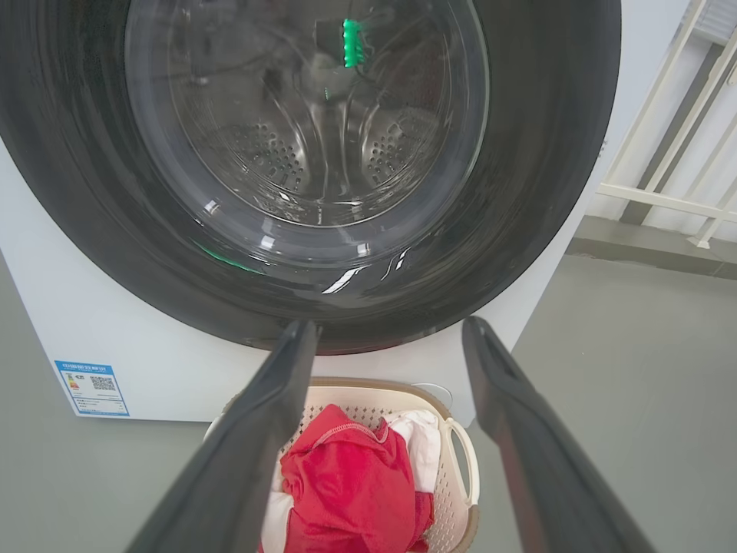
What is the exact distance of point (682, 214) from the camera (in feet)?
4.424

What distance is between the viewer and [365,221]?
420mm

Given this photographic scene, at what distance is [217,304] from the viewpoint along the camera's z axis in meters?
0.389

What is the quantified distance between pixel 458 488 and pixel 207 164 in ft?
1.491

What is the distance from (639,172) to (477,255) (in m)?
1.355

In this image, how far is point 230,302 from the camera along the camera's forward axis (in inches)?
15.38

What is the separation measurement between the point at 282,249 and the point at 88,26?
243mm

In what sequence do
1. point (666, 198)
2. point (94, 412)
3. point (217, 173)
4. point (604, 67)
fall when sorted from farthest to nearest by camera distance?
point (666, 198), point (94, 412), point (217, 173), point (604, 67)

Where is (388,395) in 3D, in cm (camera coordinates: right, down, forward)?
(2.9, 16.5, 52.1)

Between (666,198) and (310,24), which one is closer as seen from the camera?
(310,24)

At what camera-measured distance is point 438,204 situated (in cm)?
39.8

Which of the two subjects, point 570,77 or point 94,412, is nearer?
point 570,77

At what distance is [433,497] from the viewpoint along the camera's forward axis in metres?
0.479

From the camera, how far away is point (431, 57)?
317 mm

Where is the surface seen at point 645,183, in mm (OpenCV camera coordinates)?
(1030, -346, 1318)

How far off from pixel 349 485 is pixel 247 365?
0.197 m

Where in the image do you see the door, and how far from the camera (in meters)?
(548, 153), 0.314 meters

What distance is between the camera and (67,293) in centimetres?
42.2
